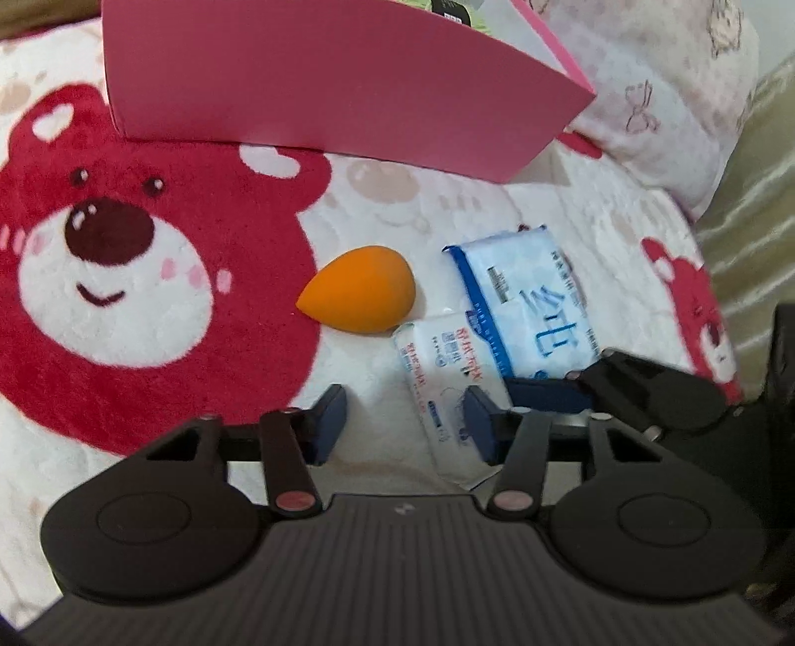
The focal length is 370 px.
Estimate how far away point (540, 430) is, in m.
0.088
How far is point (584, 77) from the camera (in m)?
0.195
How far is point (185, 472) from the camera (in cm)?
6.1
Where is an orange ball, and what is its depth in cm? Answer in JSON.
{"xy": [365, 290], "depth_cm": 16.2}
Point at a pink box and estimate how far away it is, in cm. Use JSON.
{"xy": [382, 79], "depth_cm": 16.9}
